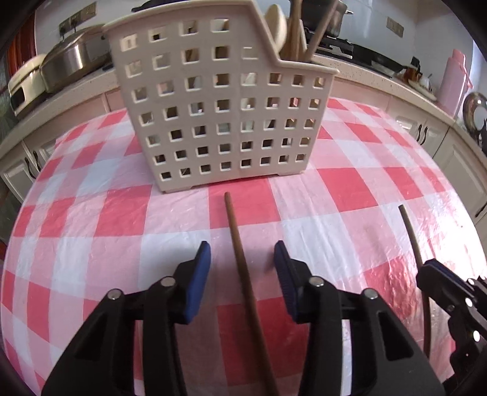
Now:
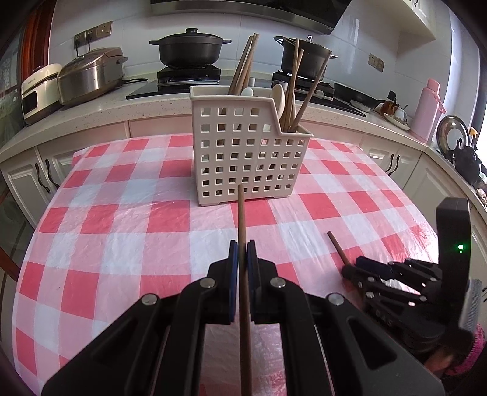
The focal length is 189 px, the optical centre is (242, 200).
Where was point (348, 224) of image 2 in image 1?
[388, 218]
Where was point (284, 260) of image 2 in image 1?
hidden
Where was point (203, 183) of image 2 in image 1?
[156, 159]
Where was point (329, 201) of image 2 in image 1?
[361, 179]
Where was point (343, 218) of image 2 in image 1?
[382, 208]
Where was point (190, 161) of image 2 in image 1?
hidden
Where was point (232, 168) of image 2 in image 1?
[198, 131]
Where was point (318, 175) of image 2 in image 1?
[343, 141]
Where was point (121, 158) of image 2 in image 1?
[93, 137]
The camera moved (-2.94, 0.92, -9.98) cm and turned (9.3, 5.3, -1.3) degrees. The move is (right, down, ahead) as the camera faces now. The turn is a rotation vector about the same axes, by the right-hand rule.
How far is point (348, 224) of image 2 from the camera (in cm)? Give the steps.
Match in image 1: (388, 218)
Lens distortion: too large to triangulate
Estimated depth: about 25.8 cm
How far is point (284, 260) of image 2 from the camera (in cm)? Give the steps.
Match in image 1: hidden, so can't triangulate
Estimated depth: about 20.6 cm
